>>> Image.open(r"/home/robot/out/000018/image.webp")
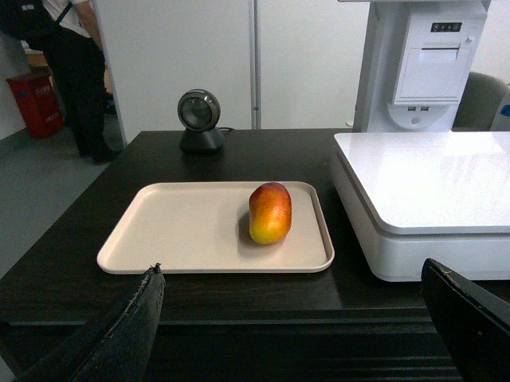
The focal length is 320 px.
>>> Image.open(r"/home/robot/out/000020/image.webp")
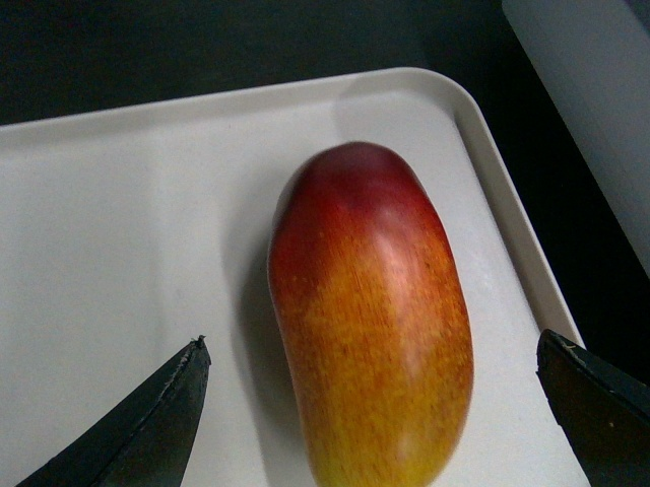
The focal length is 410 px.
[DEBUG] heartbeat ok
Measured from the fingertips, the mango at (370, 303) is 1.3 centimeters away.
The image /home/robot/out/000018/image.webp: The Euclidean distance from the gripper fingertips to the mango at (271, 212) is 32.1 centimeters.
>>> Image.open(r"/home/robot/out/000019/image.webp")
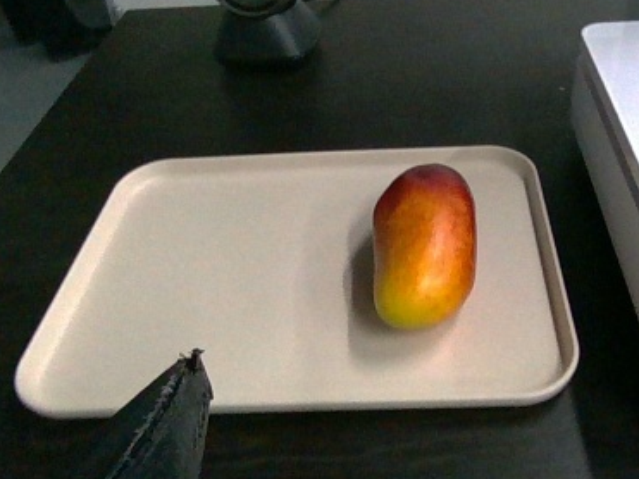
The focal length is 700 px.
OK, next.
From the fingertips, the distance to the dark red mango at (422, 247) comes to 27.5 centimeters.
